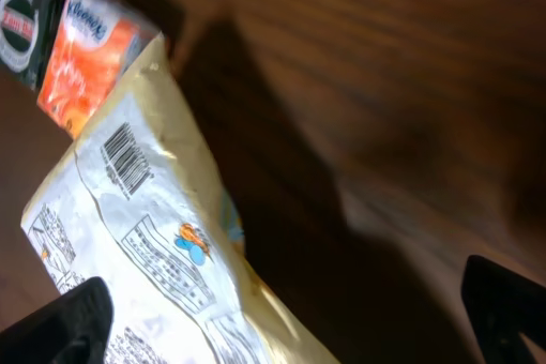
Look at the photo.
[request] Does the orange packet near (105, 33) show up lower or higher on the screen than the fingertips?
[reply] Higher.
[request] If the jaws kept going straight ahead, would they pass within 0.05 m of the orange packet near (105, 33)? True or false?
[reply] False.
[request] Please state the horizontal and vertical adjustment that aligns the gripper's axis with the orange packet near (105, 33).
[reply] Left by 3.2 in / up by 2.4 in.
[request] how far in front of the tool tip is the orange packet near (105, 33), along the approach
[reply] 4.0 in.
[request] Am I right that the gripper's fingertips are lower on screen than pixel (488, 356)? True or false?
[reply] False.
